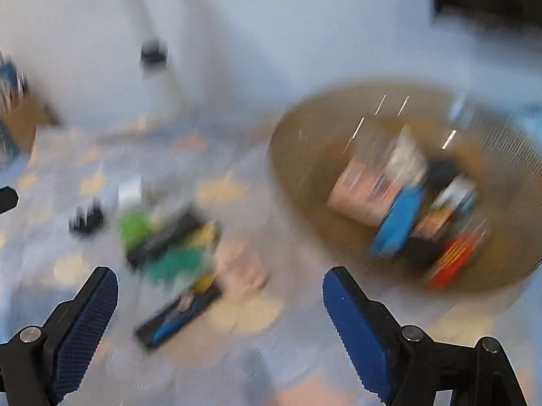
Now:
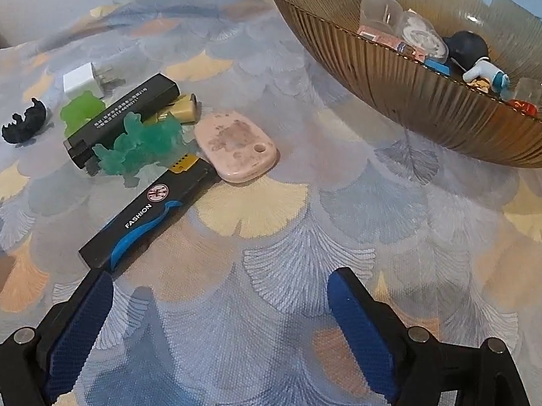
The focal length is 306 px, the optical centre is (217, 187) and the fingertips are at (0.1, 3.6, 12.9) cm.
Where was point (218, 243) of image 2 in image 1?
[219, 337]
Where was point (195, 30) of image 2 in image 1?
[222, 151]
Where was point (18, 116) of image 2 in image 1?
[80, 210]
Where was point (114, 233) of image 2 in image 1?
[156, 324]
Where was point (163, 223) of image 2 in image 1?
[187, 321]
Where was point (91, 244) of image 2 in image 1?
[139, 327]
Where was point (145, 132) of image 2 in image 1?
[180, 256]
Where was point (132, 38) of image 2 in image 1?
[172, 154]
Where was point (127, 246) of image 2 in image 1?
[163, 333]
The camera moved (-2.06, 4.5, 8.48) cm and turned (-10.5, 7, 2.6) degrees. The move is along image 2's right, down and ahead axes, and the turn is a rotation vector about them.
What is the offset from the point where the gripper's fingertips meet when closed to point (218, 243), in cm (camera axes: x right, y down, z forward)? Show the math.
Match in image 1: (219, 337)
Lens distortion: too large to triangulate
Depth by eye ~ 13.9 cm
Right of the camera = (x - centre x) * depth / focal length = (218 - 217) * 13.9 / 306 = 0.0 cm
Down from the camera = (y - centre y) * depth / focal length = (243 - 187) * 13.9 / 306 = 2.5 cm
From the fingertips = (right, down, depth) - fingertips = (0.0, 2.5, 13.9) - (0.1, 3.6, 12.9) = (-0.1, -1.1, 1.0) cm
Between the fingers? maybe
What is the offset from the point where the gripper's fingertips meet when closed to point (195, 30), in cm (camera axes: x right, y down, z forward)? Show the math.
Match in image 1: (222, 151)
Lens distortion: too large to triangulate
Depth by eye ~ 26.9 cm
Right of the camera ~ -2.1 cm
Down from the camera ~ -15.4 cm
From the fingertips = (right, down, depth) - fingertips = (-2.1, -15.4, 26.9) - (0.1, 3.6, 12.9) = (-2.2, -19.0, 14.0) cm
Between the fingers? no
